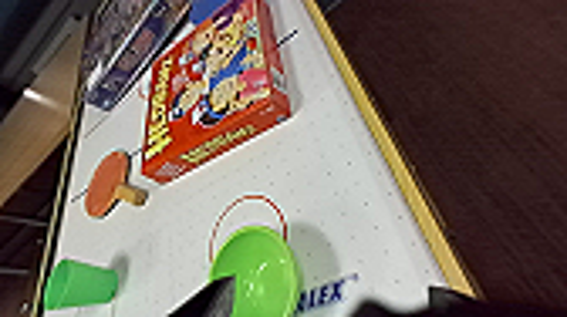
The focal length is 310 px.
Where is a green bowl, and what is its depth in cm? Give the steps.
Position in the image: (254, 257)
Edges: (210, 271), (295, 271)
Size in the image = 295 - 210 = 85 px
True size ~ 9.3 cm
Distance = focal length * true size / size in the image = 310 * 9.3 / 85 = 33.9 cm
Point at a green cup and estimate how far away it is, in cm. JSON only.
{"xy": [82, 284], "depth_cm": 46.7}
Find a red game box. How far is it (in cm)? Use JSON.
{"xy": [217, 102], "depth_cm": 44.3}
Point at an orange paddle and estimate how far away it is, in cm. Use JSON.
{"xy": [109, 190], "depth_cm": 62.6}
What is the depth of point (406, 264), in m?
0.270
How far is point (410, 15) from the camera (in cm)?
128.4
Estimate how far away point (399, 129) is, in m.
1.125
